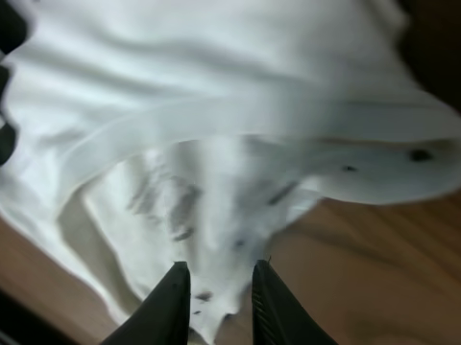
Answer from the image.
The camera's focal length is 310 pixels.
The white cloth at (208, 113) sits 8.1 cm from the gripper's fingertips.
